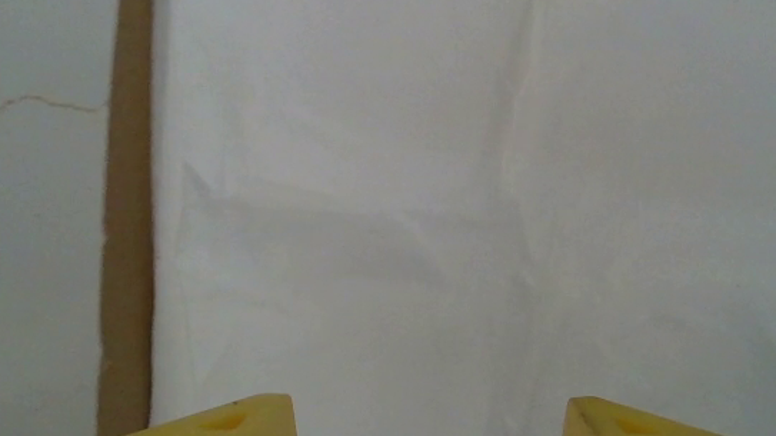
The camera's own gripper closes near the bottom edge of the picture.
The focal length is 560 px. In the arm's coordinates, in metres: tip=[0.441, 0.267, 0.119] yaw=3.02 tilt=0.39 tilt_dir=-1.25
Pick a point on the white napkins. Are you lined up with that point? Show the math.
White napkins: pixel (339, 165)
Spot straight below the gripper: (466, 323)
Error right in the image ~ -0.034 m
Error up in the image ~ 0.042 m
Image right, in the arm's axes = (cos(yaw), sin(yaw)) = (cos(3.02), sin(3.02)) = (-0.993, 0.121)
Image up, in the arm's axes = (-sin(yaw), cos(yaw)) = (-0.121, -0.993)
Move = error right * image right + error up * image up = -0.034 * (-0.993, 0.121) + 0.042 * (-0.121, -0.993) = (0.029, -0.046) m
Goal = tip + move = (0.441, 0.267) + (0.029, -0.046) = (0.470, 0.221) m
Length of the move = sqrt(0.029**2 + (-0.046)**2) = 0.054 m
Lined up (within 0.02 m)? 0.054 >= 0.02, so no
